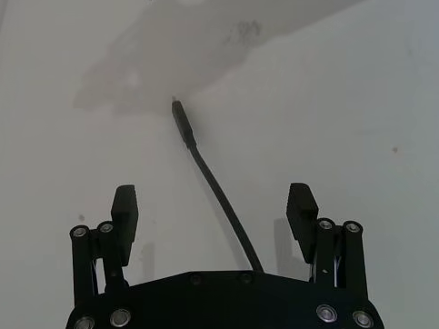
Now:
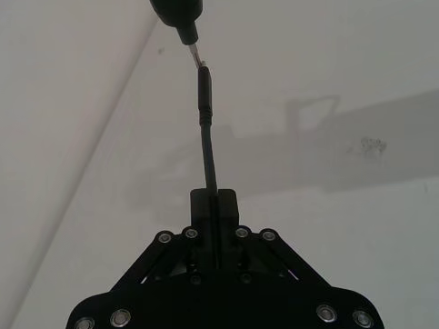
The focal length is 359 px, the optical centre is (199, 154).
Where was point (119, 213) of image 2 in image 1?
[13, 162]
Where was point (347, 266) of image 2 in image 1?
[237, 156]
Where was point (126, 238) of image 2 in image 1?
[24, 186]
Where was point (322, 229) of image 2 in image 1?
[209, 126]
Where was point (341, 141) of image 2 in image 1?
[219, 32]
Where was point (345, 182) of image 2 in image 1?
[227, 73]
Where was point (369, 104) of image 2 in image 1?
out of view
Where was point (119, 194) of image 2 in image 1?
[9, 143]
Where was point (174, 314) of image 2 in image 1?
on the gripper
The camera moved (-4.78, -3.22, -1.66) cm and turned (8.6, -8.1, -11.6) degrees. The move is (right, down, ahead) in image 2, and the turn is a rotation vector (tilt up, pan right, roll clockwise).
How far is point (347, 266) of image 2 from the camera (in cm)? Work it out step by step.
Same point in image 1: (237, 156)
Lens distortion: small
With the camera's turn undone = (237, 156) rotated by (-8.6, 8.1, 11.6) degrees = (283, 224)
Shift in x = 283 - 347 = -64 px
Pixels from centre = 283 - 199 = 84 px
Depth = (focal length * move right - pixels from centre * move ahead) / shift = (359 * (-4.78) - 84 * (-1.66)) / (-64) = (-1716.02 - (-139.44)) / (-64) = -1576.58 / (-64) = 24.6 cm
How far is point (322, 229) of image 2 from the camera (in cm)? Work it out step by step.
Same point in image 1: (209, 126)
Lens distortion: small
With the camera's turn undone = (209, 126) rotated by (-8.6, 8.1, 11.6) degrees = (260, 188)
Shift in x = 260 - 322 = -62 px
Pixels from centre = 260 - 199 = 61 px
Depth = (focal length * move right - pixels from centre * move ahead) / shift = (359 * (-4.78) - 61 * (-1.66)) / (-62) = (-1716.02 - (-101.26)) / (-62) = -1614.76 / (-62) = 26.0 cm
